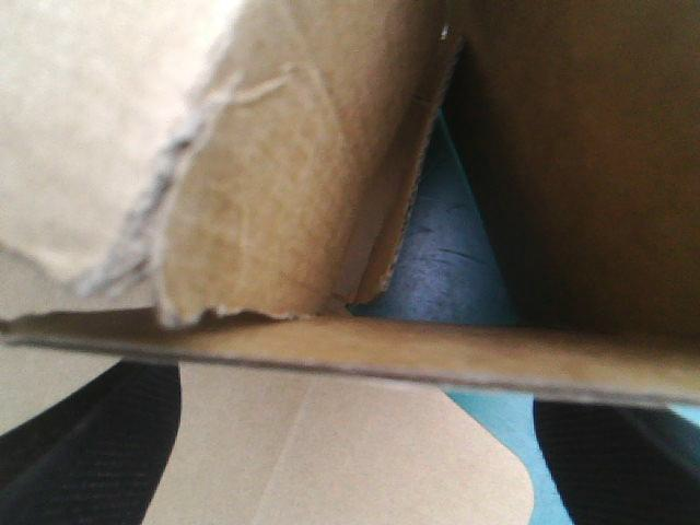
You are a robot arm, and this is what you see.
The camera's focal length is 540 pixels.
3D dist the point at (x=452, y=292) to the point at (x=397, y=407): 53mm.
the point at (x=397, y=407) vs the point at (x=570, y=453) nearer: The point at (x=570, y=453).
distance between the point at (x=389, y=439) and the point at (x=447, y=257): 80mm.
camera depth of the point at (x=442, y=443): 223mm.
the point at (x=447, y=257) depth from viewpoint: 235mm.
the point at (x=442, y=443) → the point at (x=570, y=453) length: 126mm.
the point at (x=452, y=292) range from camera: 232mm.
